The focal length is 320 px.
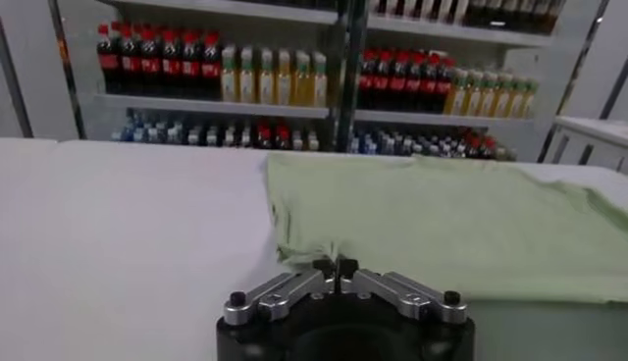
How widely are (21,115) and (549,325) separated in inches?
93.44

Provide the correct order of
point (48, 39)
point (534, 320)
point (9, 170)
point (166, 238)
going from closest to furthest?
point (534, 320), point (166, 238), point (9, 170), point (48, 39)

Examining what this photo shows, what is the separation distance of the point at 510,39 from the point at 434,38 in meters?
0.347

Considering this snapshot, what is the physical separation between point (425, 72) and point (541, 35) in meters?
0.542

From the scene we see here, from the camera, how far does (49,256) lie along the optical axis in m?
0.338

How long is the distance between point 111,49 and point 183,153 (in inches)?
34.20

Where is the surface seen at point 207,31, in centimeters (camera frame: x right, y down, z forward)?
(-47.1, -67.9, 142.2)

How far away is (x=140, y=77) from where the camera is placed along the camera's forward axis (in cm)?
121.1

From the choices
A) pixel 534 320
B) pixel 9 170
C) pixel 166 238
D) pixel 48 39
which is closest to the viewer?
pixel 534 320

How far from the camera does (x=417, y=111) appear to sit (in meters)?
1.418

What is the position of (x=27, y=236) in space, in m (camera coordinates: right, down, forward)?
(-0.322, 0.057, 0.361)

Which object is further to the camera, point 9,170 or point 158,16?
point 158,16

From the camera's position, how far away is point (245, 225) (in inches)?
16.59

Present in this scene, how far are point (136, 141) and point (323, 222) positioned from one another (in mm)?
1129

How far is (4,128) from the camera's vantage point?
1.782 meters

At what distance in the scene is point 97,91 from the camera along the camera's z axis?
1214mm

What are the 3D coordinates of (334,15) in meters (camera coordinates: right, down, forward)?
(0.075, -0.639, 1.208)

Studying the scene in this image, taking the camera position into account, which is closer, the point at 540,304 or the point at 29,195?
the point at 540,304

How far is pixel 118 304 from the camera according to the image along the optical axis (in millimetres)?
295

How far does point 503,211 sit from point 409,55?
104.4 centimetres

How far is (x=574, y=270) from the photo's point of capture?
15.37 inches

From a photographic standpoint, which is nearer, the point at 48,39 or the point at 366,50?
the point at 366,50

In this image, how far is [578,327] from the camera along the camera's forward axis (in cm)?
31.5
